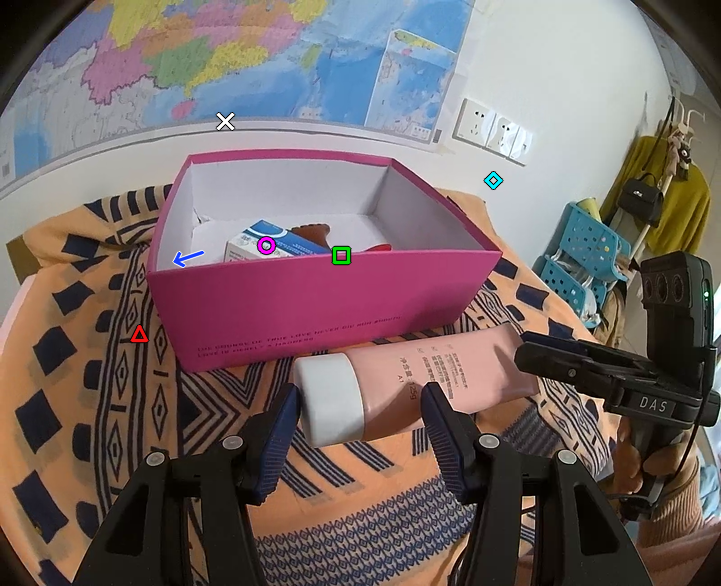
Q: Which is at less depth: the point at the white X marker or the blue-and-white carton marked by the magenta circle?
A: the blue-and-white carton marked by the magenta circle
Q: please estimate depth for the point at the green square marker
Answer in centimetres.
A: approx. 16.8 cm
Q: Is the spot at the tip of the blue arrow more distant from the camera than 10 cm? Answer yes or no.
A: yes
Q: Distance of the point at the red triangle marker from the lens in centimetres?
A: approx. 19.9 cm
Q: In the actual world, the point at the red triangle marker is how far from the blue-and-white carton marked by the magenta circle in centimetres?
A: approx. 15.1 cm
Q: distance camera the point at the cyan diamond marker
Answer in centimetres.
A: approx. 51.8 cm
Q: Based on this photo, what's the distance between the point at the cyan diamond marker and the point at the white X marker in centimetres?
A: approx. 54.1 cm
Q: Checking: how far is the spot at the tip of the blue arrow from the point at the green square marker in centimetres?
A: approx. 15.4 cm
